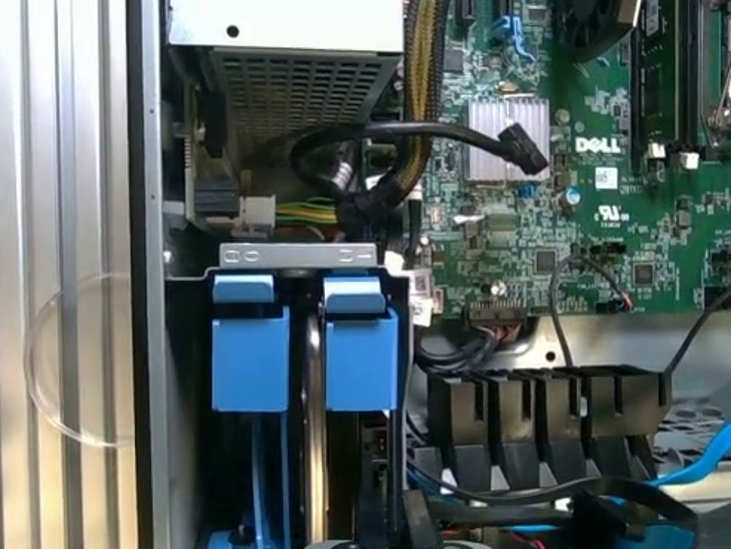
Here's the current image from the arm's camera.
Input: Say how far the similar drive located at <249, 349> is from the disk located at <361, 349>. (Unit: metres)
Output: About 0.031 metres apart.
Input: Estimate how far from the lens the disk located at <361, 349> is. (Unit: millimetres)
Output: Approximately 160 millimetres.
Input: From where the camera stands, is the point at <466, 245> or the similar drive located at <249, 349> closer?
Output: It's the similar drive located at <249, 349>.
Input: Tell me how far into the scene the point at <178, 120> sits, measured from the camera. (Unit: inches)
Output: 6.5 inches.
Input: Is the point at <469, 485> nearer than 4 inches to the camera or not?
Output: nope
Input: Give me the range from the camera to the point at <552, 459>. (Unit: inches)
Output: It's roughly 9.3 inches from the lens.
